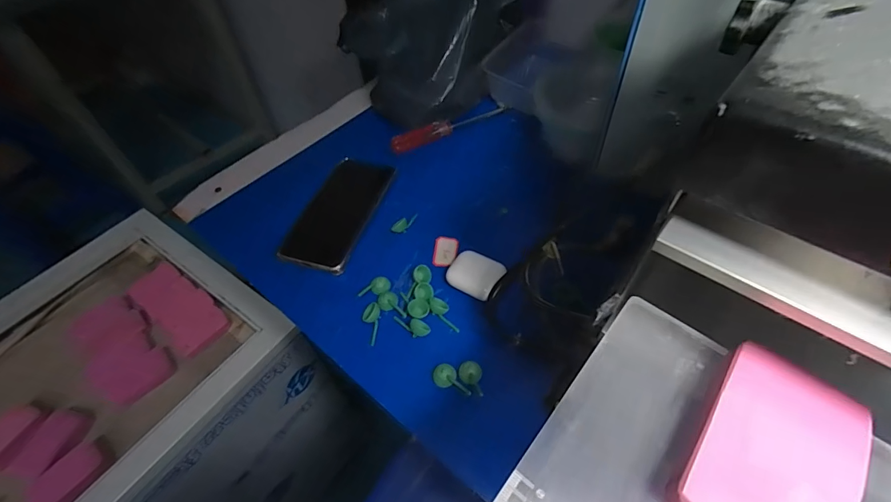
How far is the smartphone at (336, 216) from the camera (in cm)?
46.7
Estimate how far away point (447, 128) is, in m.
0.547
